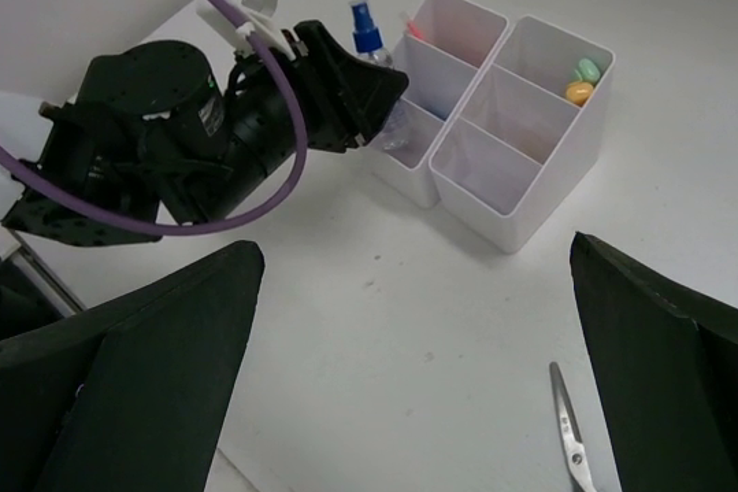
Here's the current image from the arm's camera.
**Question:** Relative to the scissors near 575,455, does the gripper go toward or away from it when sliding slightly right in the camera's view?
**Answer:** toward

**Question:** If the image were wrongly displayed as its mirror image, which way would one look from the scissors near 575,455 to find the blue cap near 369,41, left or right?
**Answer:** right

